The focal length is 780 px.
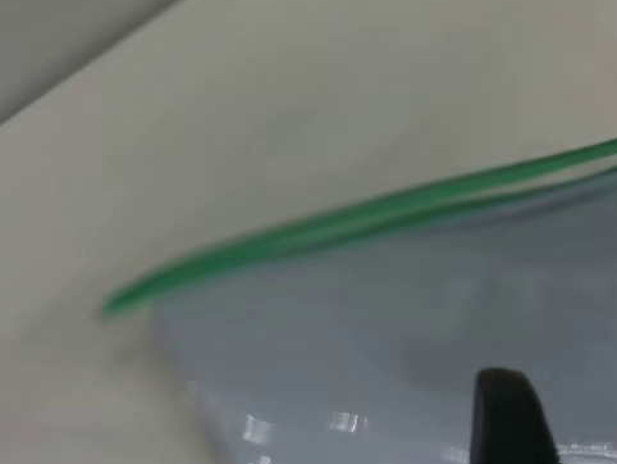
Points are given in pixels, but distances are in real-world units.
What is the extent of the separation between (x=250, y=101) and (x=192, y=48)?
0.053 metres

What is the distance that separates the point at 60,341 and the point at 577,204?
313 millimetres

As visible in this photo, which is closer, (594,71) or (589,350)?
(589,350)

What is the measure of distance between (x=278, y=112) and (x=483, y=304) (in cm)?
17.8

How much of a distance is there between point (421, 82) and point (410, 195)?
0.099 meters

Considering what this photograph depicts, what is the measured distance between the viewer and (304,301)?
0.441 meters

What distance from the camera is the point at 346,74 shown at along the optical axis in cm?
52.6

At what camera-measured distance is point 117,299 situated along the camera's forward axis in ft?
1.439

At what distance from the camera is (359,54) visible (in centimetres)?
53.5

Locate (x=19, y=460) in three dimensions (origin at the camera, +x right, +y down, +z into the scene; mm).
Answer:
(-143, 114, 402)

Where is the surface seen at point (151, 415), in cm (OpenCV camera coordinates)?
(-8.2, 9.7, 41.9)

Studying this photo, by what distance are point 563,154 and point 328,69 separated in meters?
0.164

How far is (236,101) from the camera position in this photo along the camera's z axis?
504 mm

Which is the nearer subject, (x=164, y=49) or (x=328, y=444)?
(x=328, y=444)

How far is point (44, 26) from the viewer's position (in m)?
0.487

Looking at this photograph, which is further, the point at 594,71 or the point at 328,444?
the point at 594,71

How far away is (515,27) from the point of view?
22.16 inches

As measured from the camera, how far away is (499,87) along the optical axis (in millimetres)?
537

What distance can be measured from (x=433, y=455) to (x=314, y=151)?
200 mm

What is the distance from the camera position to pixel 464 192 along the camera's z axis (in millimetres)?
480

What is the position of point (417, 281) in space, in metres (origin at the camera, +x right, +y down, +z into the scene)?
(0.063, 0.029, 0.450)
